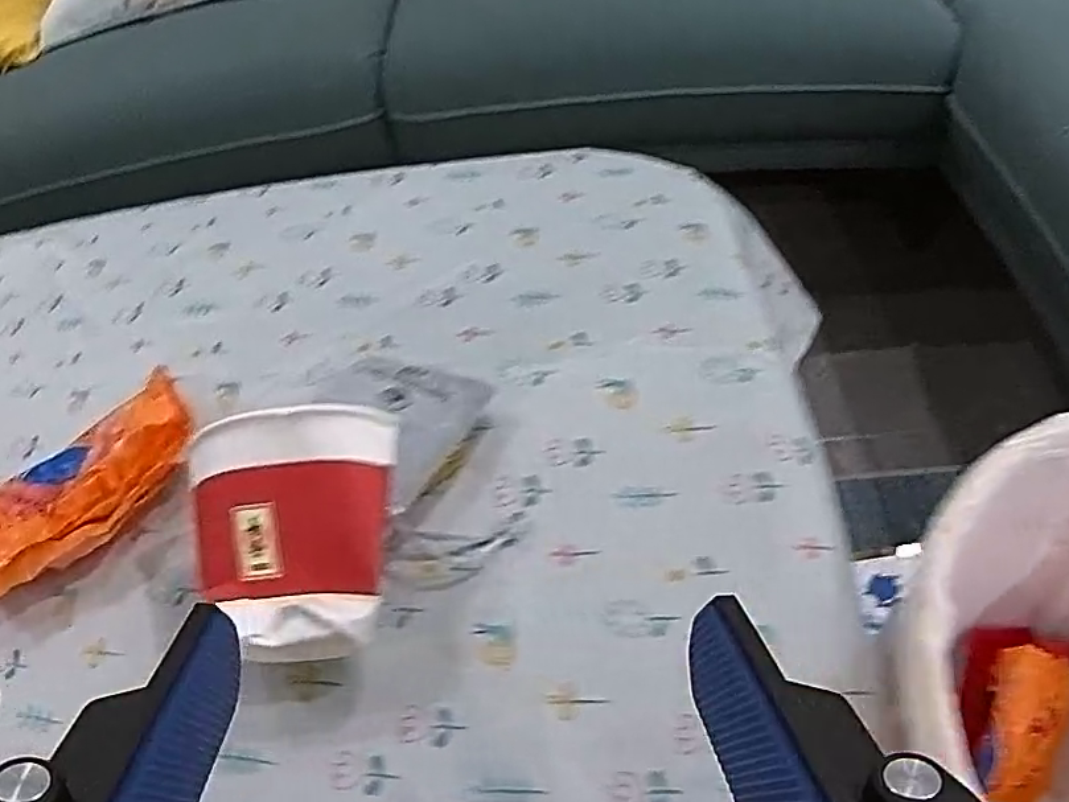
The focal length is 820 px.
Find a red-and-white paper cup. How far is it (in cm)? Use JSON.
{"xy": [287, 486], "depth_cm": 29.1}
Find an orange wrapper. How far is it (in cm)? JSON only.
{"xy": [74, 500], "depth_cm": 34.9}
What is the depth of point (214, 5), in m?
0.968
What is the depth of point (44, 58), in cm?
98.6
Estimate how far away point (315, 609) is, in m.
0.272
